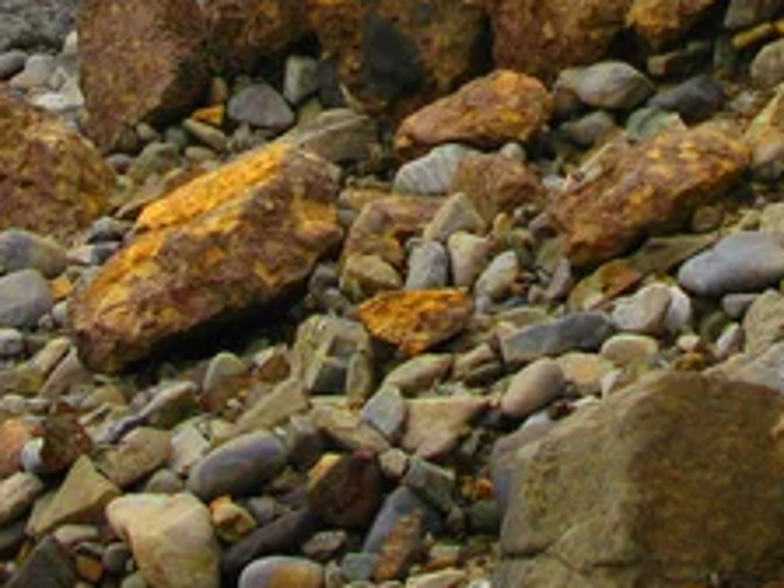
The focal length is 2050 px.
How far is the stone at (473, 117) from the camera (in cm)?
470.3
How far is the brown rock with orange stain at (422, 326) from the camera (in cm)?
383.2
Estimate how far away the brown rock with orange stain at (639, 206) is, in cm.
391.8
